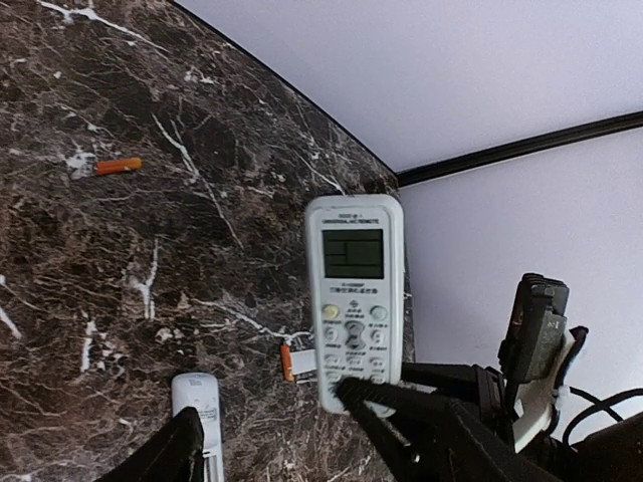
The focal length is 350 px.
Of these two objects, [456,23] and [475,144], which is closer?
[456,23]

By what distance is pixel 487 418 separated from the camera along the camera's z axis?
0.516 feet

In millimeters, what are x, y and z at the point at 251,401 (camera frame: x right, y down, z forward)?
(-64, 165, 329)

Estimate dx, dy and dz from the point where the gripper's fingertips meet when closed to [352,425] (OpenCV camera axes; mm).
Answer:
(57, 222, 376)

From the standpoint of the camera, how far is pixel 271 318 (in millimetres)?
381

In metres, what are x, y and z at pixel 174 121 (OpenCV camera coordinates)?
(-0.140, -0.123, 0.315)

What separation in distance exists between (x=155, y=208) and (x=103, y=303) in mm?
97

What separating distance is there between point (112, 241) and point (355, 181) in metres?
0.470

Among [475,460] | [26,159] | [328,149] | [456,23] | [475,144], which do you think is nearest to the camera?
[475,460]

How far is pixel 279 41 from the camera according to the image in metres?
0.448

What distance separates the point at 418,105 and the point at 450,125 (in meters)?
0.114

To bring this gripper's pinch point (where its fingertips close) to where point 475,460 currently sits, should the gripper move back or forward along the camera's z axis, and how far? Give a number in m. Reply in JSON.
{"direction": "back", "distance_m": 0.027}

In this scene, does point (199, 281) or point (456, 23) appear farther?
point (456, 23)

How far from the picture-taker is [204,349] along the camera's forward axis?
29.8cm

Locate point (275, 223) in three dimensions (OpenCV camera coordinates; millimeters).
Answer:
(-45, -23, 419)

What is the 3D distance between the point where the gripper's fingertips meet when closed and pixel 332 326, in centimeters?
8.2

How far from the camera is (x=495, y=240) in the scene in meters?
0.748

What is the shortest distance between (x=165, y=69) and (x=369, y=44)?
308 millimetres

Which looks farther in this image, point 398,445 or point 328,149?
point 328,149

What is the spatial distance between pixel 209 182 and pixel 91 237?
143 millimetres

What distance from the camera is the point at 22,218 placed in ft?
0.603

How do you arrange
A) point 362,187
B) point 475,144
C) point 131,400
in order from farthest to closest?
point 475,144
point 362,187
point 131,400

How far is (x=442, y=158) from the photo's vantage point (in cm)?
81.4

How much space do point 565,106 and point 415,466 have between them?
0.773 m

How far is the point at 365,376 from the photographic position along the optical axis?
6.95 inches

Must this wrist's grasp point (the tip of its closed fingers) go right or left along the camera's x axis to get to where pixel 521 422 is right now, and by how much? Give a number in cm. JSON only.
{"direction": "right", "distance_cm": 12.6}

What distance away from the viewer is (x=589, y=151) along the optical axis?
0.635 meters
